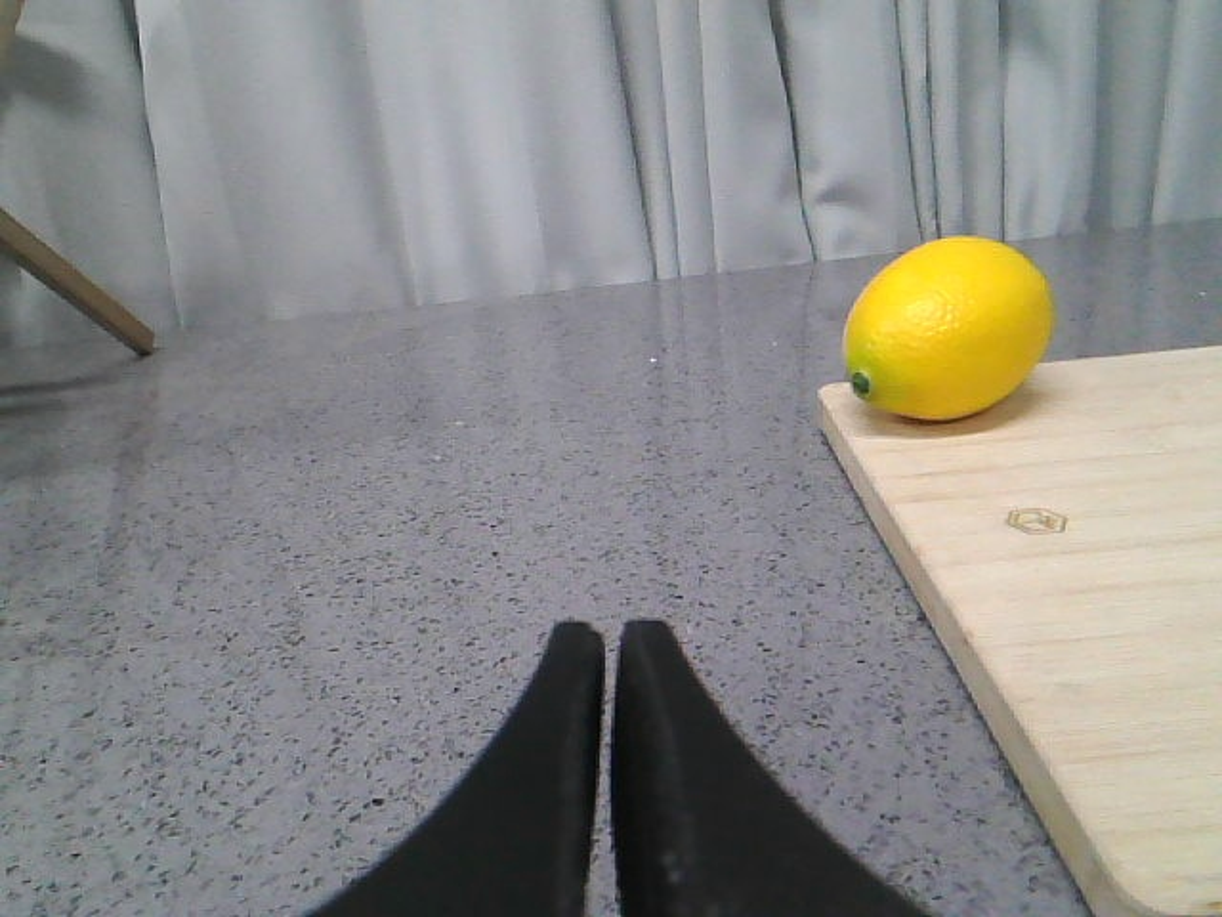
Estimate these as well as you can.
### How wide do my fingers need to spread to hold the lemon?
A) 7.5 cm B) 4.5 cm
A

